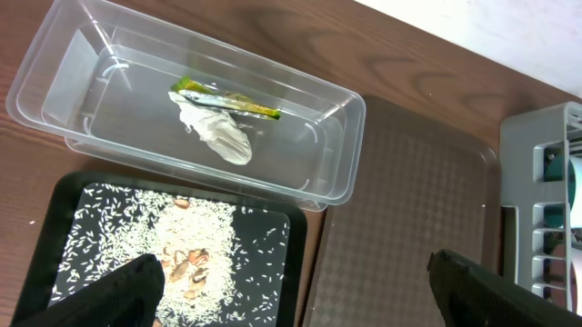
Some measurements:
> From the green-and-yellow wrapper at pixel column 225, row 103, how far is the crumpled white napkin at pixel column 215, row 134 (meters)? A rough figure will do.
0.04 m
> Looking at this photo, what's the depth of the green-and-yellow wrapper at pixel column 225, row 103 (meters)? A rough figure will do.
0.36 m
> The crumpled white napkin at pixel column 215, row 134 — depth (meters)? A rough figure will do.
0.36 m
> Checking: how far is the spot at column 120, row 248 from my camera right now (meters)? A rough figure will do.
0.33 m
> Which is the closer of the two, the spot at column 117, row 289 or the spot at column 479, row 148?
The spot at column 117, row 289
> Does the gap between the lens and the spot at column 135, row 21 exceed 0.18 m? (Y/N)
Y
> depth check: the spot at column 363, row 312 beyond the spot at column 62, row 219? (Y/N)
Y
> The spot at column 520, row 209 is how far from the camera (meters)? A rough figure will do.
0.47 m
